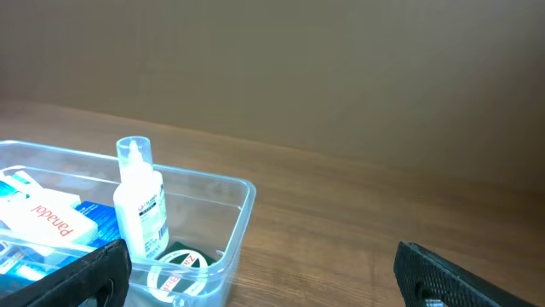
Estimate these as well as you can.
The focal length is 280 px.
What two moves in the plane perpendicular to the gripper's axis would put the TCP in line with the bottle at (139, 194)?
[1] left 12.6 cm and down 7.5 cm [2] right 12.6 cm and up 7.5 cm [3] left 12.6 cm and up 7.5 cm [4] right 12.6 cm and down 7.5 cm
[1]
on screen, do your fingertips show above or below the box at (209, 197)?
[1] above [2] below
[2]
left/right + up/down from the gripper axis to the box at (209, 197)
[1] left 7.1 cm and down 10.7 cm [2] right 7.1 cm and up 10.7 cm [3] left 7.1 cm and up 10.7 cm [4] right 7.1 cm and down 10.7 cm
[1]
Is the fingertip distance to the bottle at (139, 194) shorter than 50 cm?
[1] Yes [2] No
[1]
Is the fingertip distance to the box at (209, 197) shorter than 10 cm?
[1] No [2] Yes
[1]
